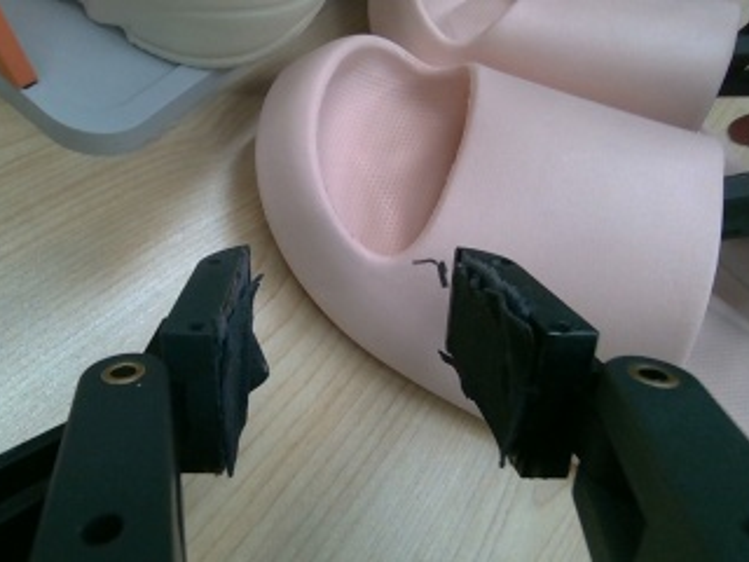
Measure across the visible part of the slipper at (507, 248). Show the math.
Physical size ≈ 13.2 cm
Edges: (258, 170), (705, 310)
Size in pixels = √((705 − 258)² + (310 − 170)²) = 468 px
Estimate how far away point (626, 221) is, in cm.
13.7
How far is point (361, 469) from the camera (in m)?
0.16
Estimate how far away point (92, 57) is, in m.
0.17
